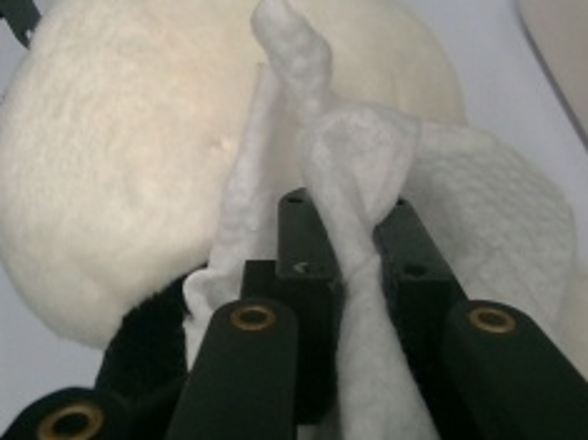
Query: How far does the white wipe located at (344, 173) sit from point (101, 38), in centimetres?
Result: 8.0cm
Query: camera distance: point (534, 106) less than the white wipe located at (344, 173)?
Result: no
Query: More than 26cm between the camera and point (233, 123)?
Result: no
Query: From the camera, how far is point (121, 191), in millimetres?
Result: 135mm
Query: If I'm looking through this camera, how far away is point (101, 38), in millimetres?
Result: 139mm
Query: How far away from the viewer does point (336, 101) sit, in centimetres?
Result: 11.8cm
